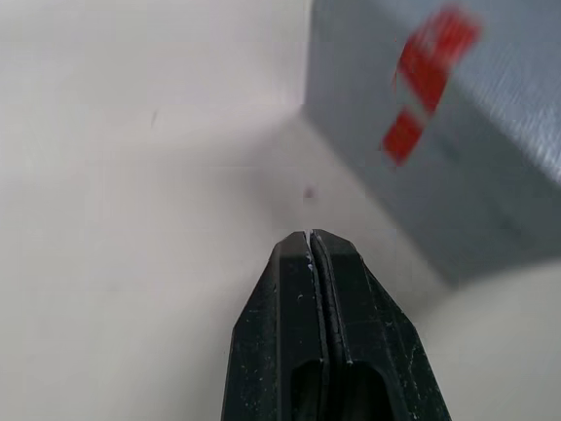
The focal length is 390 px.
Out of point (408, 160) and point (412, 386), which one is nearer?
point (412, 386)

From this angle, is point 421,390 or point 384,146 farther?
point 384,146

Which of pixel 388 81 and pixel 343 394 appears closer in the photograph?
pixel 343 394

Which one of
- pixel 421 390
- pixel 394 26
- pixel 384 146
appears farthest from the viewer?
pixel 384 146

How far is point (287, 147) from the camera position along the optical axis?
0.439 feet

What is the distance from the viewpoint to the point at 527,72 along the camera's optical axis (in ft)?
0.250

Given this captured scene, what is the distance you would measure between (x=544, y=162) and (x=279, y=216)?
0.242 feet

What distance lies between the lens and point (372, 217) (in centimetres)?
12.4

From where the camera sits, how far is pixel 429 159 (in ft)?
0.303

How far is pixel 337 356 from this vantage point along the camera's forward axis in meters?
0.059

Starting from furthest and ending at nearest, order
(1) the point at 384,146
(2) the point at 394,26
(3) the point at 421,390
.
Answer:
(1) the point at 384,146
(2) the point at 394,26
(3) the point at 421,390

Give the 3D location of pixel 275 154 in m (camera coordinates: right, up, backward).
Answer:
(-0.002, 0.019, -0.133)

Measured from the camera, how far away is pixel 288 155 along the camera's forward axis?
13.3 cm

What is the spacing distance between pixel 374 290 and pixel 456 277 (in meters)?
0.054

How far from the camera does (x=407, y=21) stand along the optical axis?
0.261ft

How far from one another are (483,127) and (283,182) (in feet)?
0.217

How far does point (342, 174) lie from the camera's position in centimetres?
13.0

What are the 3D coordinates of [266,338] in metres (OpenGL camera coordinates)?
(-0.002, -0.021, -0.062)

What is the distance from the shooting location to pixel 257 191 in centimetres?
12.7

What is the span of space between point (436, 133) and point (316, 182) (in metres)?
0.049

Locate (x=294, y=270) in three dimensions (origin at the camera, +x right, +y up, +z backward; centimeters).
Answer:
(0.3, -1.1, -7.3)
